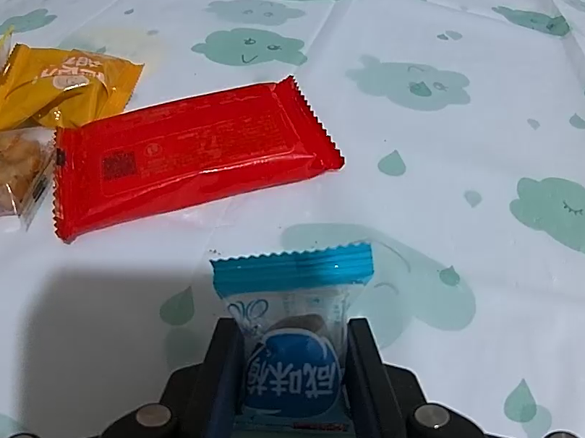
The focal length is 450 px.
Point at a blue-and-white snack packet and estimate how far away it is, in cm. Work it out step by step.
Position in the image: (288, 303)
Opposite edges: (290, 252), (312, 430)
Apparent size = sqrt((312 - 290)^2 + (430 - 252)^2) = 179 px
Actual size ≈ 4.6 cm
Depth = focal length * actual size / apparent size = 450 * 4.6 / 179 = 11.6 cm
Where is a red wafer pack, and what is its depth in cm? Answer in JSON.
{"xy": [184, 153], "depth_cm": 16.3}
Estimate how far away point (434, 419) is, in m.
0.074
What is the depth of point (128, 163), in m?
0.161
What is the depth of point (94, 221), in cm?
15.1
